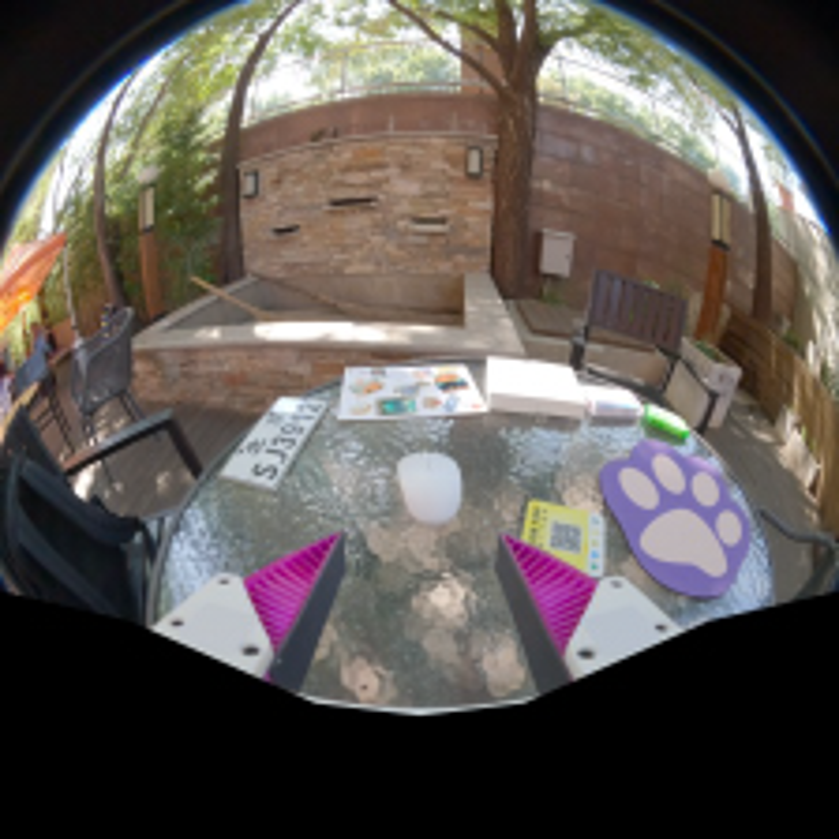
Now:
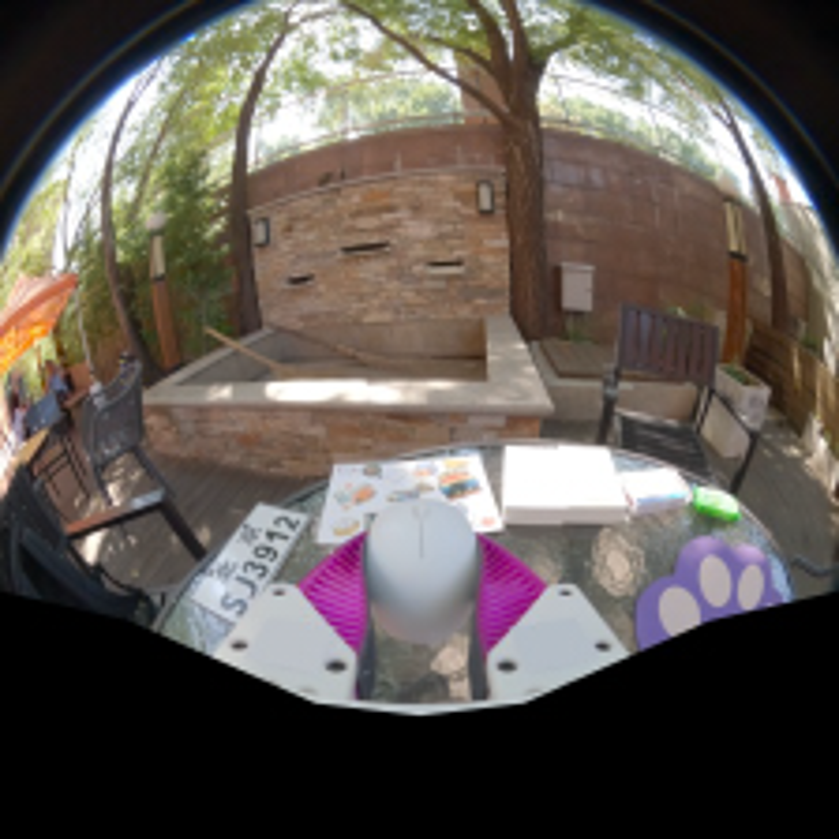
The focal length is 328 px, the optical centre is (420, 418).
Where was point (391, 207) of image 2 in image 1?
[381, 165]
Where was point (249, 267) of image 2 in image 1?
[235, 218]
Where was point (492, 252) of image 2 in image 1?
[476, 213]
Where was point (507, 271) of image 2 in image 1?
[489, 232]
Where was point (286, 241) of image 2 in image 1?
[274, 193]
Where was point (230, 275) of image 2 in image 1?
[216, 225]
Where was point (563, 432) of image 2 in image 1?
hidden
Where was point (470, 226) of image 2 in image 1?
[456, 187]
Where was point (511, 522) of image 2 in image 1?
[494, 406]
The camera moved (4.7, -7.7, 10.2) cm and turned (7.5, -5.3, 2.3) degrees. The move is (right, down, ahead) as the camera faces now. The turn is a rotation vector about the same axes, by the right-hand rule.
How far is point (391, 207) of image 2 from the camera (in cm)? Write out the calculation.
In image 1: (381, 165)
Lens distortion: too large to triangulate
Estimated depth: about 251.1 cm
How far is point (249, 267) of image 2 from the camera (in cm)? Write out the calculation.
In image 1: (235, 218)
Lens distortion: too large to triangulate
Estimated depth: about 291.9 cm
